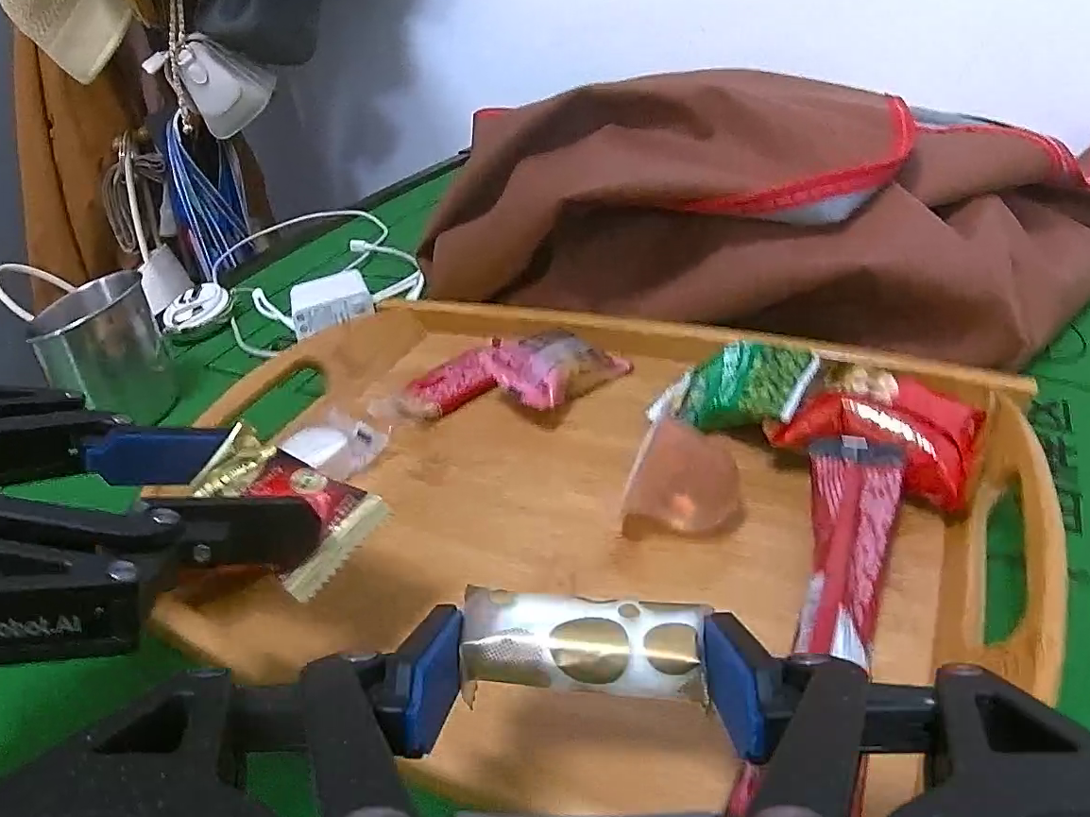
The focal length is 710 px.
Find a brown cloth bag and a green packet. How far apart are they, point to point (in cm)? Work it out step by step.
Brown cloth bag: at (743, 198), depth ≈ 31.6 cm
Green packet: at (754, 382), depth ≈ 28.4 cm
Gap in the image plane ≈ 9.2 cm
Depth gap = 31.6 − 28.4 = 3.2 cm
Total distance = √(gap in the image plane² + depth gap²) = √(9.2² + 3.2²) = 9.7 cm
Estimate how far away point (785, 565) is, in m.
0.241
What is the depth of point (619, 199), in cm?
33.2
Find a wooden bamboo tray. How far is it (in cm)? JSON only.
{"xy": [502, 497], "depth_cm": 28.9}
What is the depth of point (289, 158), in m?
1.109
